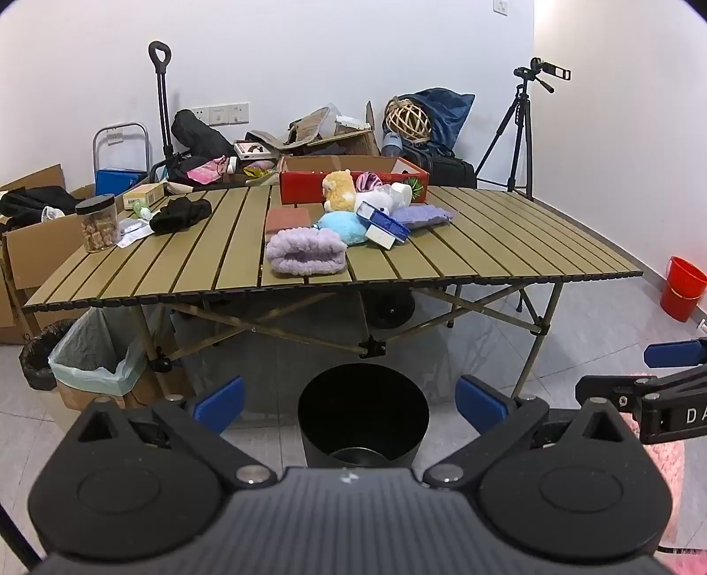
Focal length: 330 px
**From the camera, how far is the purple fluffy cloth at pixel (305, 253), in cm?**
approx. 41.3 cm

**depth of the black bin at pixel (363, 413)
(in cm)**
approx. 65.7 cm

**From where the camera sits, does the red box at pixel (302, 189) lie nearer than the folding table at pixel (507, 247)? (Y/N)**
N

**Report the depth value at the black cloth at pixel (181, 213). (in cm)**
approx. 54.8 cm

**Distance of the jar at pixel (98, 223) from camera < 20 cm? (Y/N)**
N

